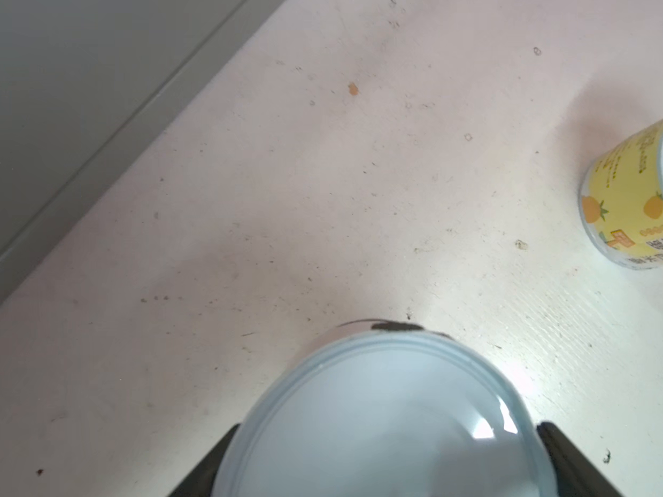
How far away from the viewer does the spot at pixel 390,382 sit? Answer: I'd say 0.079 meters.
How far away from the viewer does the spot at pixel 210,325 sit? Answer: I'd say 0.208 meters.
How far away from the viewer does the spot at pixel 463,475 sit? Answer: I'd say 0.078 meters.
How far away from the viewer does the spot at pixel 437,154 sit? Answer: I'd say 0.213 meters.
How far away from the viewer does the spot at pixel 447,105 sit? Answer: I'd say 0.217 meters.
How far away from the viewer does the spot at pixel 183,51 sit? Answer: I'd say 0.202 meters.
